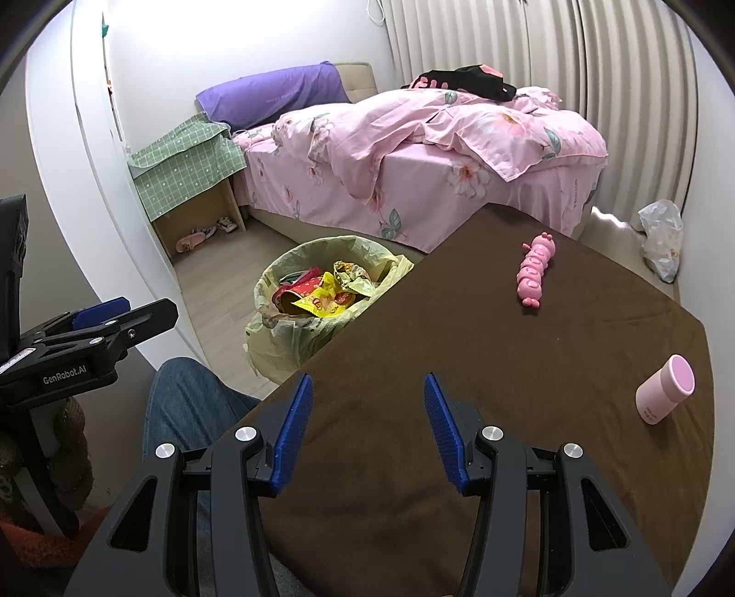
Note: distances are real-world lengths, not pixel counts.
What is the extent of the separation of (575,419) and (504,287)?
0.186m

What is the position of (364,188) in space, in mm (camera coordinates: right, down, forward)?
(-11, -327, 720)

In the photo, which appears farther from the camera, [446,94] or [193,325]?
[193,325]

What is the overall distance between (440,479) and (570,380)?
0.169m

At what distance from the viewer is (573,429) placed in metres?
0.197

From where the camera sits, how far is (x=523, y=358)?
0.258 metres

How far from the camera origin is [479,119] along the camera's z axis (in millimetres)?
441

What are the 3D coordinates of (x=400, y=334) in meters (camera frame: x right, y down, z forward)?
(0.034, 0.027, 0.293)

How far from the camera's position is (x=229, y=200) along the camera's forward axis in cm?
167.8

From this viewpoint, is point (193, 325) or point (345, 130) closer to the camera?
point (345, 130)

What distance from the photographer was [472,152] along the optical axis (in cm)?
45.7

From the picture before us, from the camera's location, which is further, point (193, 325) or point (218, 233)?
point (218, 233)

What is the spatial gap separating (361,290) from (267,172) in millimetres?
1221

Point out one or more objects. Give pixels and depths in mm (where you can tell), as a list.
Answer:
- brown-clothed counter (483, 368): 257 mm
- bed (414, 151): 614 mm
- pink caterpillar toy (534, 268): 320 mm
- pink cylindrical container (666, 388)

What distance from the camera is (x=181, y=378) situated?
36.1 cm

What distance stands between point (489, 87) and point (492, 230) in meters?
0.613

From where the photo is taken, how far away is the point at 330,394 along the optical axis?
251mm

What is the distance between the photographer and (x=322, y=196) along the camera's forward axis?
38.31 inches
